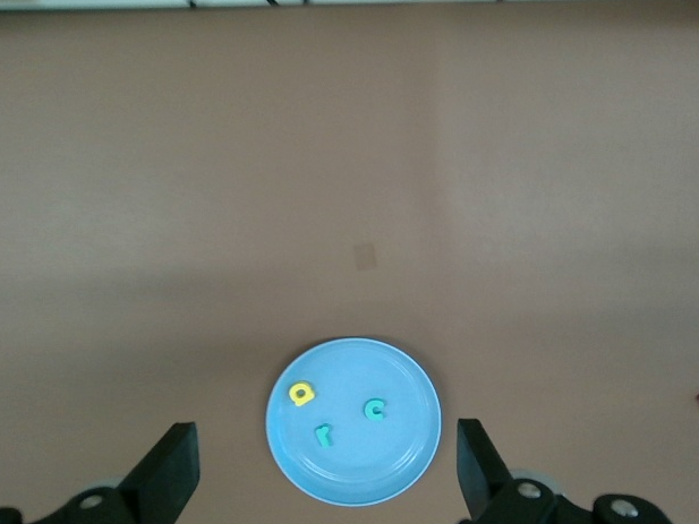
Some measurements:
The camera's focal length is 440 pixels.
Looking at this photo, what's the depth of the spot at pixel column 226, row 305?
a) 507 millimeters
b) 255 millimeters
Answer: a
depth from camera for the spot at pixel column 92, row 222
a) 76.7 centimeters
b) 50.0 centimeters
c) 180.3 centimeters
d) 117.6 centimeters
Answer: b
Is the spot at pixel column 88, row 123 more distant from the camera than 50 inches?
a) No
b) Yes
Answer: a
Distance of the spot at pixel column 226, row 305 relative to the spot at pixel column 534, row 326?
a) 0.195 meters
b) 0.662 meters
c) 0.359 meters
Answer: c
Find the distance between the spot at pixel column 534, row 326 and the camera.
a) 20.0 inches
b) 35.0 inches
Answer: a
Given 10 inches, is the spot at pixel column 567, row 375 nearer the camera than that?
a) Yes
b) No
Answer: b
